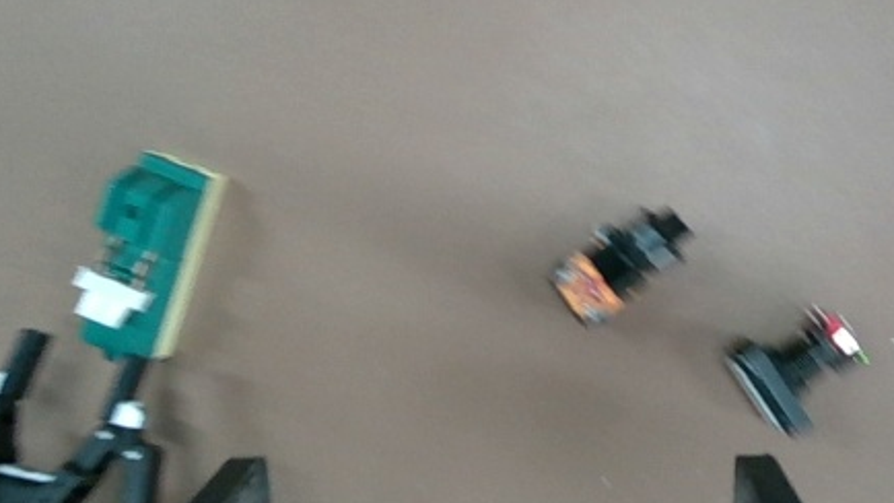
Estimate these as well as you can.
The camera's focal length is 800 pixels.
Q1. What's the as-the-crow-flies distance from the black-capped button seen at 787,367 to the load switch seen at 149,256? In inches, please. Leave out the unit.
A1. 14.3

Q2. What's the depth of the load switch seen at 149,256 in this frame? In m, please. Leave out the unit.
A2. 0.454

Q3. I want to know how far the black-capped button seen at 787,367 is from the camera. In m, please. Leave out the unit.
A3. 0.428

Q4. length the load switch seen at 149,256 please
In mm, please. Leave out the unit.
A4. 123

